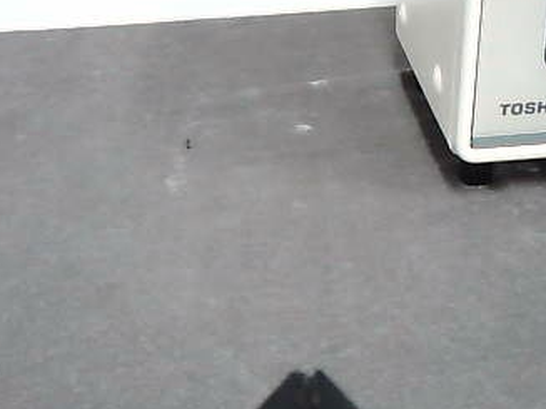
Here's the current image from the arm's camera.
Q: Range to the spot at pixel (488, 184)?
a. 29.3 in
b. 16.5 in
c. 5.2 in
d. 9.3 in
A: b
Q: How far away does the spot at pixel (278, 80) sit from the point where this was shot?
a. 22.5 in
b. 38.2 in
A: a
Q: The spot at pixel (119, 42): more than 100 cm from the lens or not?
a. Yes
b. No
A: b
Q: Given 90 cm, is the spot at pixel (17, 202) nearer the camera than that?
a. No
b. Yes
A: b
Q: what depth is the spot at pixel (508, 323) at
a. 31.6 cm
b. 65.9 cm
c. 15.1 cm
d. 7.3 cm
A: a
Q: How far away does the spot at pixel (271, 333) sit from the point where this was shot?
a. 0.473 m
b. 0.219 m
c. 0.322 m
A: c
